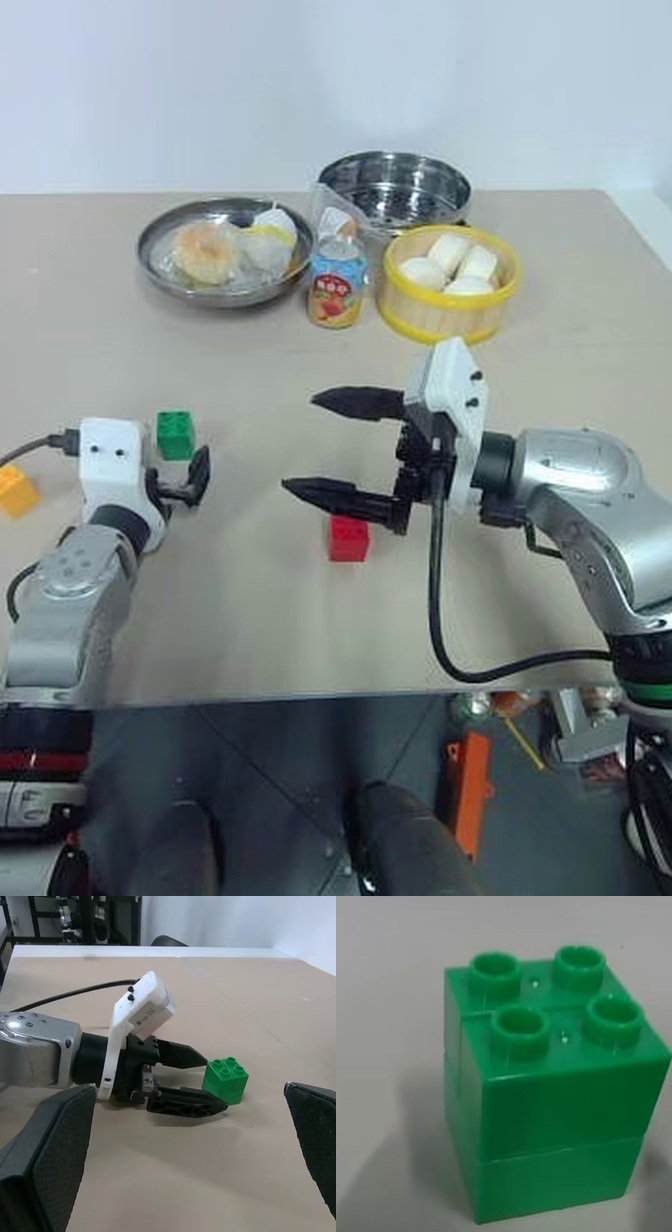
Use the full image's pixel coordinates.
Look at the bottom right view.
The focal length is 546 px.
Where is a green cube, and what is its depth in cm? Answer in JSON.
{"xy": [555, 1081], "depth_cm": 8.7}
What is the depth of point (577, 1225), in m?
0.109
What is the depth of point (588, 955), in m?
0.102
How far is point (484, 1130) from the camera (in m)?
0.091
